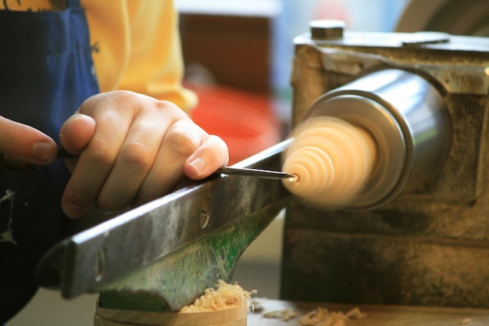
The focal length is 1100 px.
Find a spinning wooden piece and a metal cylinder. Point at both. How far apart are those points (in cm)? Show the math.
Spinning wooden piece: at (329, 161), depth ≈ 64.0 cm
Metal cylinder: at (393, 130), depth ≈ 68.1 cm
Difference in the image plane ≈ 4.7 cm
Depth difference = 68.1 - 64.0 = 4.1 cm
Total distance = sqrt(difference in the image plane^2 + depth difference^2) = sqrt(4.7^2 + 4.1^2) = 6.2 cm
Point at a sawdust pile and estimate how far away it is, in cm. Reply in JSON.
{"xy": [220, 298], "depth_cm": 62.7}
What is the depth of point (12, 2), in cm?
77.2
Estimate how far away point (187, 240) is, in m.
0.60
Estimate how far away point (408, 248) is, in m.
0.78
